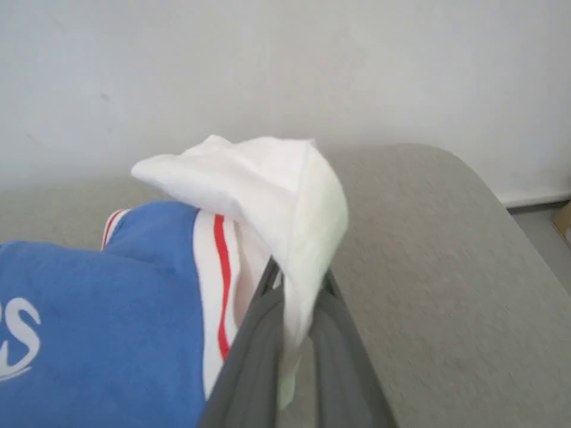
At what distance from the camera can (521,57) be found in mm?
375

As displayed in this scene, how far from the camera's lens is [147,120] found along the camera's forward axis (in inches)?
15.85

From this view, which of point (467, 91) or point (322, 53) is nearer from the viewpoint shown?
point (322, 53)

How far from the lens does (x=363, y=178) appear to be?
320mm

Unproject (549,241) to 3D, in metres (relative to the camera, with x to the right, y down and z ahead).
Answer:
(0.594, 0.061, 0.624)

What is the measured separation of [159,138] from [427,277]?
38.8 centimetres

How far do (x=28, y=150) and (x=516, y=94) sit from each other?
72.5cm

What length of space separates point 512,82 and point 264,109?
1.192ft

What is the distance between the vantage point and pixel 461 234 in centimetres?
27.3

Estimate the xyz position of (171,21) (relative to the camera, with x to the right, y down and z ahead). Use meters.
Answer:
(-0.121, -0.203, 0.309)

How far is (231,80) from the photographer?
1.207 ft

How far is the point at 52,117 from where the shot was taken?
15.12 inches

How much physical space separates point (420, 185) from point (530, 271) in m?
0.128

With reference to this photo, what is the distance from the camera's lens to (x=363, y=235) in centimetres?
27.1

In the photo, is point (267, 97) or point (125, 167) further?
point (125, 167)

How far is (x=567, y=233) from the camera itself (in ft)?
2.025

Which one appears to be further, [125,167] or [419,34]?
[125,167]
